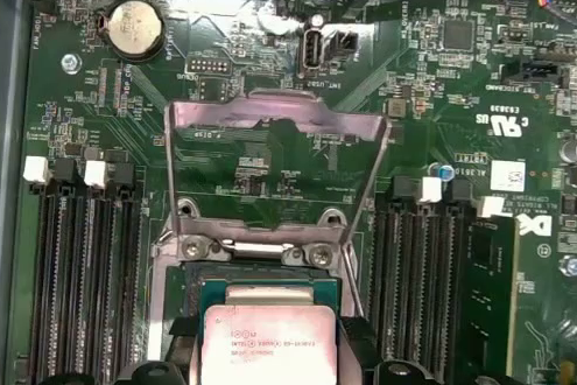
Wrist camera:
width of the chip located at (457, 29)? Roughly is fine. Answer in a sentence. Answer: The real width of the chip located at (457, 29) is roughly 0.01 metres.
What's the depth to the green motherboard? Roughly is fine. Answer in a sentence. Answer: The z-distance from the camera to the green motherboard is 0.18 metres.
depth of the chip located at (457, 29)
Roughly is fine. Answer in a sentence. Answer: The chip located at (457, 29) sits 0.18 metres from the camera.
